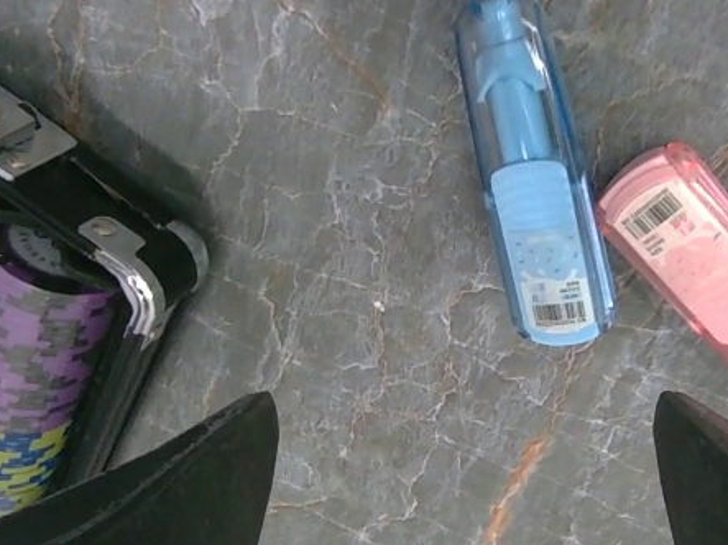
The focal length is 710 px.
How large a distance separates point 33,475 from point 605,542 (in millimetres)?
192

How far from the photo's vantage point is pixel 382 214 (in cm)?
19.8

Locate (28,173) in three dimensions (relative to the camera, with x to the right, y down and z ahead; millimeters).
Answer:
(-85, -25, 199)

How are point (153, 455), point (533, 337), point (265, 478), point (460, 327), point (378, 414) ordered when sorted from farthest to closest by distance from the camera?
point (378, 414) → point (460, 327) → point (533, 337) → point (265, 478) → point (153, 455)

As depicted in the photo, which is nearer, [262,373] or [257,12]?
[257,12]

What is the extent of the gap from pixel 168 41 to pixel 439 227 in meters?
0.087

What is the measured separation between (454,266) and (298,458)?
0.102 meters

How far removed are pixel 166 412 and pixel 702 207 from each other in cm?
20.2

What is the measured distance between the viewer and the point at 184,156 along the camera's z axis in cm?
21.7

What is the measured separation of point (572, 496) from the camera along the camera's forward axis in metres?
0.213

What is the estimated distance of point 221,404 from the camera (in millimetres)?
258

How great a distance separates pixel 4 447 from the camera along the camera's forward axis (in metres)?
0.239

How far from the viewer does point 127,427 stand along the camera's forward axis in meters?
0.281

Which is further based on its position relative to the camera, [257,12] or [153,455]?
[257,12]

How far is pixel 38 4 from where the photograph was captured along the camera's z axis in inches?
8.45

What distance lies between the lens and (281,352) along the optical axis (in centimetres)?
23.5

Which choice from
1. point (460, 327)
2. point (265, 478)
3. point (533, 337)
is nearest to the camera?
point (265, 478)

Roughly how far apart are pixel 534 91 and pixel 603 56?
19mm

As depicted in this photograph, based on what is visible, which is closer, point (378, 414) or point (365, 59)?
point (365, 59)

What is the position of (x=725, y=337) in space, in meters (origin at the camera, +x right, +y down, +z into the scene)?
(0.085, 0.015, 0.156)

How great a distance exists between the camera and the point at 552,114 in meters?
0.156

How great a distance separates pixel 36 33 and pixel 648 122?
17.0 cm

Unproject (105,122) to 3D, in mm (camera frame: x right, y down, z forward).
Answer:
(-74, -43, 223)
